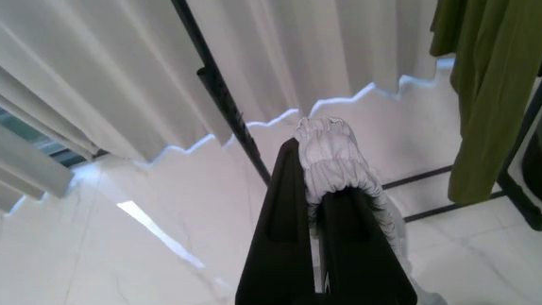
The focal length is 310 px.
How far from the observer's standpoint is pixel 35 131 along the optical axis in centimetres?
147.5

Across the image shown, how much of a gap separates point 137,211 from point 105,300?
1.228 ft

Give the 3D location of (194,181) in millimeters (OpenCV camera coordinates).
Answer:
(-347, 133, 1400)

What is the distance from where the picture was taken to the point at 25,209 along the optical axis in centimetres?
160.7

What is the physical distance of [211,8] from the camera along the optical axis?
107.0cm

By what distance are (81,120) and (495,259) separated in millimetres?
1664

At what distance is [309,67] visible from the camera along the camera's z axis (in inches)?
51.25

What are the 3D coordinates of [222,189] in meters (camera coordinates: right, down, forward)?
(-0.207, 0.159, 1.328)

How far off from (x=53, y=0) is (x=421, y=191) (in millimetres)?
1370

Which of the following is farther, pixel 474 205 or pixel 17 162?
pixel 17 162

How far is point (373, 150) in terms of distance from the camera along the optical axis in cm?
122.1

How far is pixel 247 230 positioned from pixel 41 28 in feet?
3.28

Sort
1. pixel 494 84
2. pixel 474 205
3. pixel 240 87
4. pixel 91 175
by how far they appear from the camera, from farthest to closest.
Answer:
pixel 91 175 > pixel 240 87 > pixel 474 205 > pixel 494 84

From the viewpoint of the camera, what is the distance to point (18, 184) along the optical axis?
1.54 metres

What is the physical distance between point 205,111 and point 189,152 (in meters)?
0.27

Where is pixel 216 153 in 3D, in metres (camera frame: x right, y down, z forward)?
(-0.255, 0.005, 1.463)

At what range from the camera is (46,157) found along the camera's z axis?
5.065 ft

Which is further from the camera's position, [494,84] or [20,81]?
[20,81]

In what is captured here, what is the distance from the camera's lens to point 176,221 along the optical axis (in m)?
1.30

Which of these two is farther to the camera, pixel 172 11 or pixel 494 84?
pixel 172 11

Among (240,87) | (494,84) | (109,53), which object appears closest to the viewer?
(494,84)

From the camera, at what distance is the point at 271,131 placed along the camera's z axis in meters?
1.45

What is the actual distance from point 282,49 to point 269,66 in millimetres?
112
